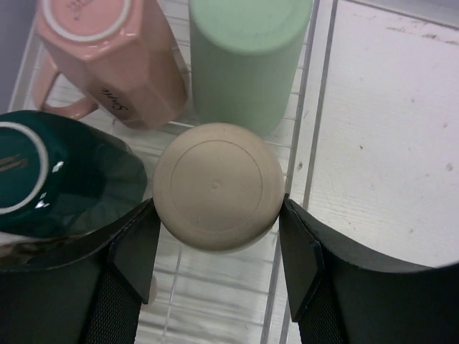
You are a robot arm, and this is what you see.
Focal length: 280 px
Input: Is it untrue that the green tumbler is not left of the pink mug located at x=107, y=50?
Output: No.
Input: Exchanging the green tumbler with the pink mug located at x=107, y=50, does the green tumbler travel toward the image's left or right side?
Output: Left.
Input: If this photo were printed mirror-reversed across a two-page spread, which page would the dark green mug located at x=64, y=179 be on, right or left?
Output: Right.
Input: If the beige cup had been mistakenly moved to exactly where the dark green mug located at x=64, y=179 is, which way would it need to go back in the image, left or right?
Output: Right.
